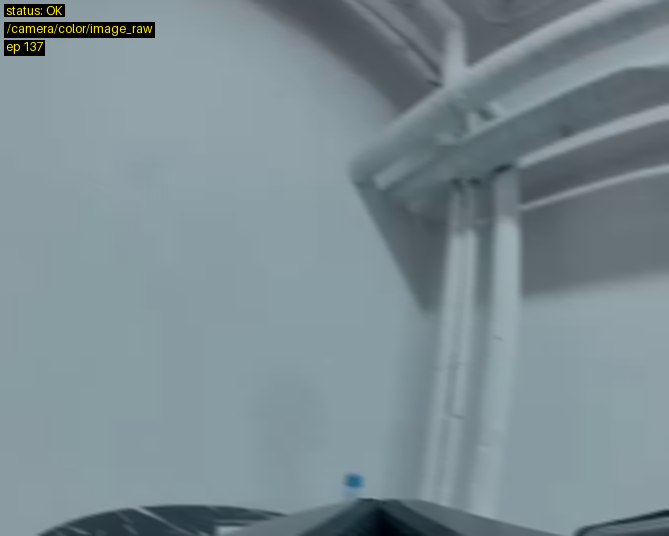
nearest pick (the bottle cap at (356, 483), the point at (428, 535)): point at (428, 535)
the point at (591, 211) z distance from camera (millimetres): 867
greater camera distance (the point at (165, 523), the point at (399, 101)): point at (399, 101)
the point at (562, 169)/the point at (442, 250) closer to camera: point at (562, 169)
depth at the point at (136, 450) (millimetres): 596
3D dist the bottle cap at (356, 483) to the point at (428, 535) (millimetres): 472
